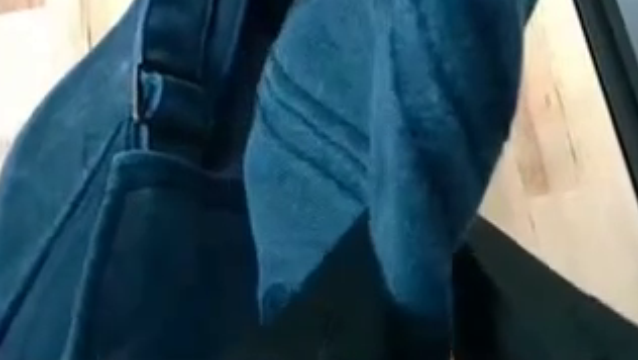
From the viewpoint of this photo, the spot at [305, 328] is 6.8 centimetres away.
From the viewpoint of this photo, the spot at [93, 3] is 36.5 centimetres away.
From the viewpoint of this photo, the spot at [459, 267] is 8.9 centimetres away.
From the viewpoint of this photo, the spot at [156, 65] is 17.0 centimetres away.
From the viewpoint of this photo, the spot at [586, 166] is 30.5 centimetres away.
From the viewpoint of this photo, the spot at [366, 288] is 7.7 centimetres away.
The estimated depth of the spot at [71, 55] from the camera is 35.6 centimetres.
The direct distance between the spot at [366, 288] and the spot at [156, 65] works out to 11.3 centimetres.
